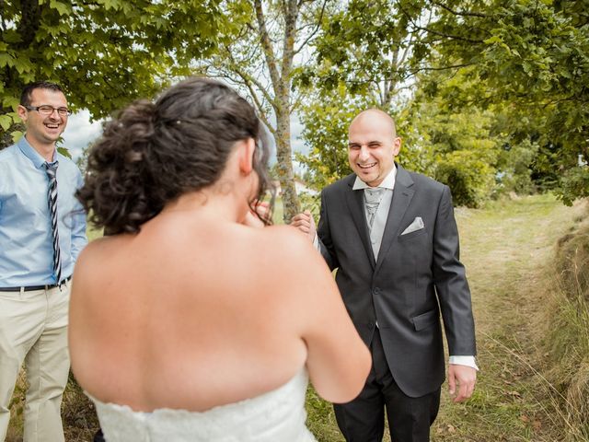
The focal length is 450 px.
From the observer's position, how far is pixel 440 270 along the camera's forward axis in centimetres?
249

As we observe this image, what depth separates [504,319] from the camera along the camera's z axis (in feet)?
21.1

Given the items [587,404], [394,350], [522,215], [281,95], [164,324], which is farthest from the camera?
[522,215]

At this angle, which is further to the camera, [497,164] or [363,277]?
[497,164]

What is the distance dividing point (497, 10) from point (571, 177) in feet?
6.46

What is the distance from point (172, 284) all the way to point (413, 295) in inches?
69.0

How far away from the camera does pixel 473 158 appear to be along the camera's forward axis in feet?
60.5

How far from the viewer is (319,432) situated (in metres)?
3.71

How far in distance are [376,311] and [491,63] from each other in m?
2.51

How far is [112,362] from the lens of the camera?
1.15 meters

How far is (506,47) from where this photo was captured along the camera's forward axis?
352 centimetres

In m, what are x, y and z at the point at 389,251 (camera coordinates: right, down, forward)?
(0.52, 0.17, 2.50)

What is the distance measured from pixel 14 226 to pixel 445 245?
2.69 metres

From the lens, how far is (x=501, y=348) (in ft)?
18.1

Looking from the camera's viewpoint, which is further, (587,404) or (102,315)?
(587,404)

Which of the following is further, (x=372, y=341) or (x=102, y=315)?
(x=372, y=341)

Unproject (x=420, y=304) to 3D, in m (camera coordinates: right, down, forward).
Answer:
(0.70, 0.47, 2.54)

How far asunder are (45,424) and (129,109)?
2701 millimetres

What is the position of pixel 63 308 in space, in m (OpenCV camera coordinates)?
(-1.61, 0.61, 3.17)

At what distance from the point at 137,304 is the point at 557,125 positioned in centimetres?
529

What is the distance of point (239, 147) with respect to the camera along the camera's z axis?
1.18 meters

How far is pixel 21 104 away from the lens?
10.1ft

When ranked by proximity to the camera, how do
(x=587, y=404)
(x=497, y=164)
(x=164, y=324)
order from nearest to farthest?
1. (x=164, y=324)
2. (x=587, y=404)
3. (x=497, y=164)
